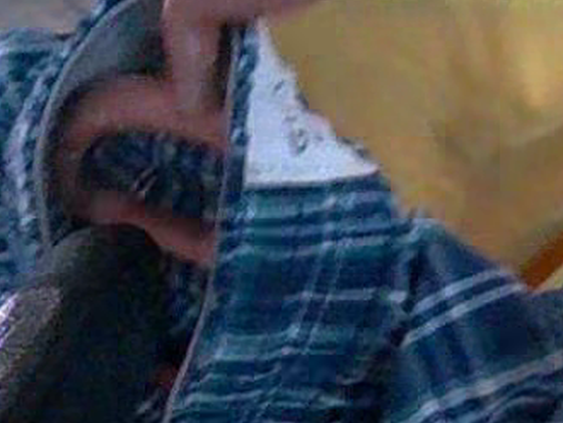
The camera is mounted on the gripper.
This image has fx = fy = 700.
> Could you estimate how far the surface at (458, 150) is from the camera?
The depth of the surface at (458, 150) is 25 centimetres.
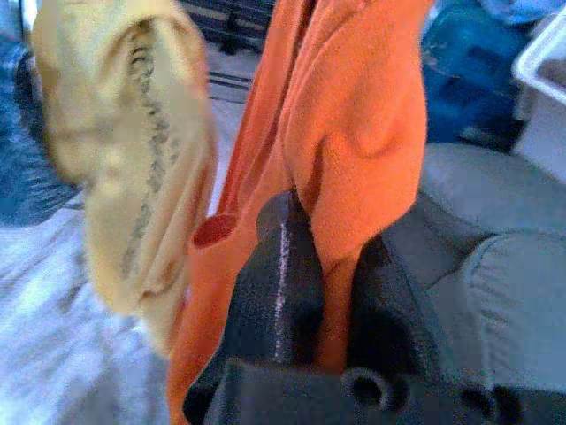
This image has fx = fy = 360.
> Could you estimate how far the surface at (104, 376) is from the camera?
The depth of the surface at (104, 376) is 71 centimetres.
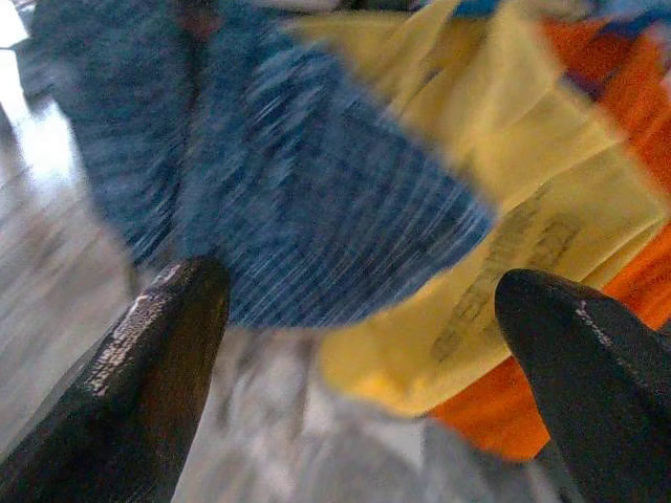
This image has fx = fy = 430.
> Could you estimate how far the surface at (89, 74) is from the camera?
The depth of the surface at (89, 74) is 33 centimetres.
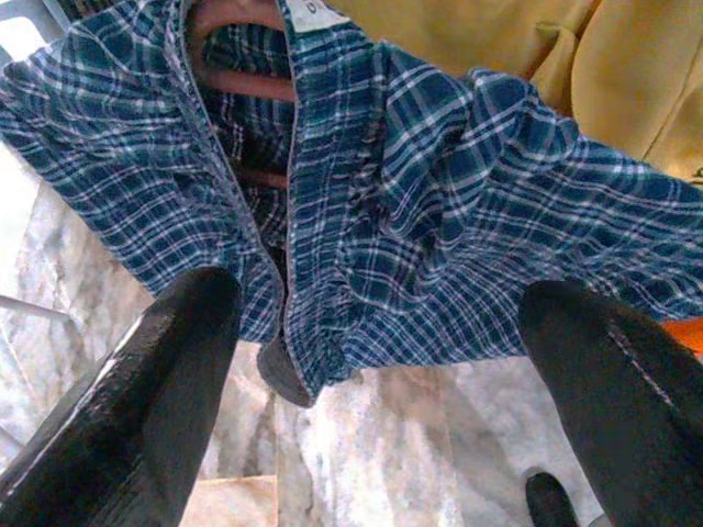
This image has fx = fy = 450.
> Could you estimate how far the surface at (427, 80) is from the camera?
The depth of the surface at (427, 80) is 14 centimetres.
